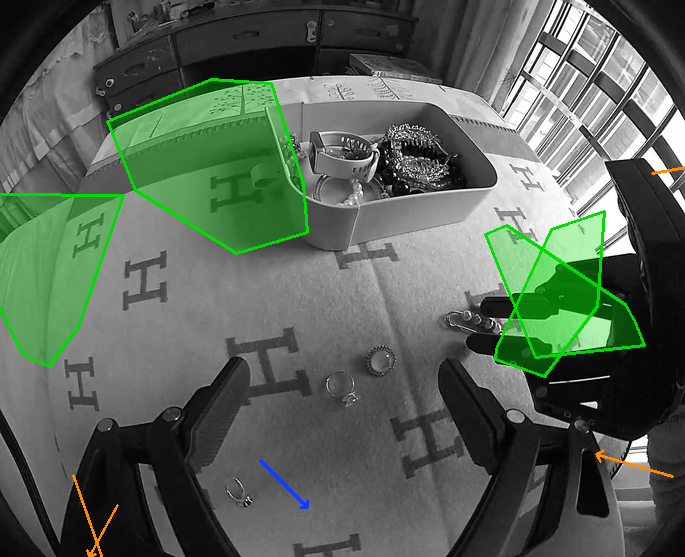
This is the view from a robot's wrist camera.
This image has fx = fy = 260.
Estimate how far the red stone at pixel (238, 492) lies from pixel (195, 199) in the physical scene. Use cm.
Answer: approximately 22.8 cm
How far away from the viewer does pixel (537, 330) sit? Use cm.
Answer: approximately 18.3 cm
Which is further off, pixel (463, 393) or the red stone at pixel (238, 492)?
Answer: the red stone at pixel (238, 492)
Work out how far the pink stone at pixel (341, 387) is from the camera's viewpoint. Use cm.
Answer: approximately 15.5 cm
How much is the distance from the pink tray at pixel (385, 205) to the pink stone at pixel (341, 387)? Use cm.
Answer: approximately 11.4 cm
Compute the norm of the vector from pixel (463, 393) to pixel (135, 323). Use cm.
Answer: approximately 21.0 cm
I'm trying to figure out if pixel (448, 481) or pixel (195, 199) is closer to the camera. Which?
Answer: pixel (448, 481)
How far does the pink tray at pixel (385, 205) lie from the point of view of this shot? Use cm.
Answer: approximately 15.4 cm
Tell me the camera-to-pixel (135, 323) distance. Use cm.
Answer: approximately 15.1 cm
